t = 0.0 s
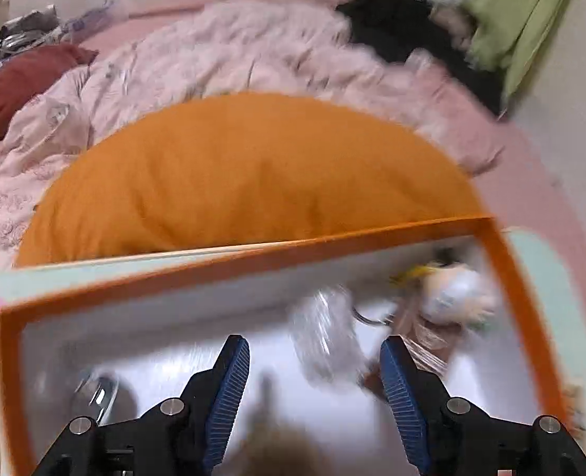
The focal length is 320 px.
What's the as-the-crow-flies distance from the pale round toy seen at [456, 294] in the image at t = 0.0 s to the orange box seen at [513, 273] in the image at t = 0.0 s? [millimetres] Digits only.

34

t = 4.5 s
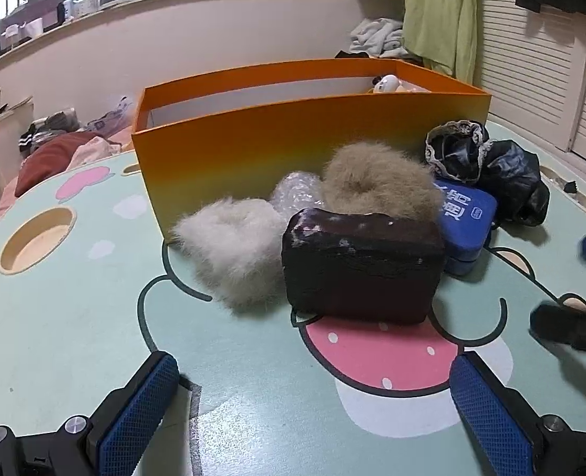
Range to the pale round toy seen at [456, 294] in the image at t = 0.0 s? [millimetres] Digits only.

144

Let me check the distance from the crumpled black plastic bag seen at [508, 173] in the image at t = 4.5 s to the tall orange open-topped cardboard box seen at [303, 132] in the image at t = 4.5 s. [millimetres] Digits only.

125

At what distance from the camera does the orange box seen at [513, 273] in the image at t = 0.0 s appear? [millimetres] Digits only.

137

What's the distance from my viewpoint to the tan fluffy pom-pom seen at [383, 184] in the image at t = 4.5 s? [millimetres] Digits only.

135

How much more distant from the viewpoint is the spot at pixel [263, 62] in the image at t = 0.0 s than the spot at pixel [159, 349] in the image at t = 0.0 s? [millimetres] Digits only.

380

